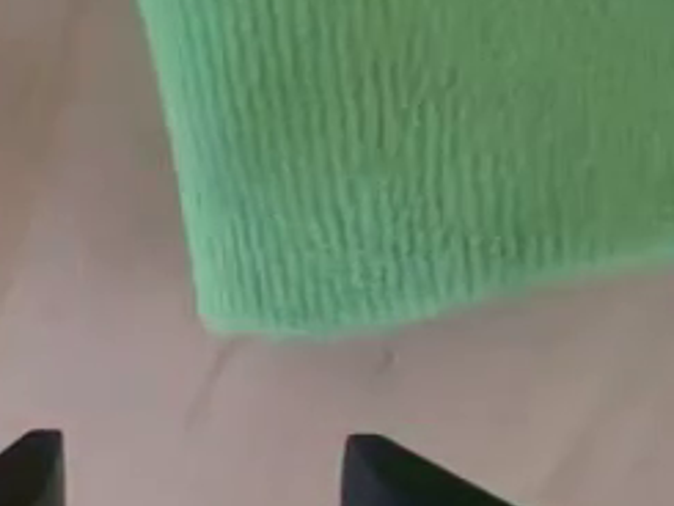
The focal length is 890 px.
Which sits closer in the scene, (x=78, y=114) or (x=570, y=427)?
(x=78, y=114)

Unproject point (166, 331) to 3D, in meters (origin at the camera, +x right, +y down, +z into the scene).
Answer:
(-0.025, 0.012, 0.131)

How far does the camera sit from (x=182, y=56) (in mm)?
109

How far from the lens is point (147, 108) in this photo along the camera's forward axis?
121mm

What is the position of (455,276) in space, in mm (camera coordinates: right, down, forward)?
(14, 3, 118)

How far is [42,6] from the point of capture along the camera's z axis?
0.378 feet

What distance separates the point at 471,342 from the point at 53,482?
2.80 inches

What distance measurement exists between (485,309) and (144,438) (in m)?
0.06

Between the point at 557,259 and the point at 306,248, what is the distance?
31mm

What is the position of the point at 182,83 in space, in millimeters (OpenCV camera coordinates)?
(-19, -21, 110)

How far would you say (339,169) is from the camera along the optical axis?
0.374 feet

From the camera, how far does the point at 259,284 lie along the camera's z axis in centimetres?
11.7

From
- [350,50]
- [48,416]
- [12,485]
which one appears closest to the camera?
[12,485]

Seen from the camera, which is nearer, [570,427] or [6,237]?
[6,237]

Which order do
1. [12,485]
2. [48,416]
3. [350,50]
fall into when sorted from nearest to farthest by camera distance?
[12,485]
[350,50]
[48,416]

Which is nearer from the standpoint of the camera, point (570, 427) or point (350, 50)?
point (350, 50)

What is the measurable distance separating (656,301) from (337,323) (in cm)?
4.9

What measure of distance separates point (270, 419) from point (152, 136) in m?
0.05

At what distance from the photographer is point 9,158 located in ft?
0.39

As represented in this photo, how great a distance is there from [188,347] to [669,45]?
2.84 inches

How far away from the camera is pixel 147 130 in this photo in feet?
0.40

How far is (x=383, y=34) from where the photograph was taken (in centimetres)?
11.1

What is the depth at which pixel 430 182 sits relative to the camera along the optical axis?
0.378 ft
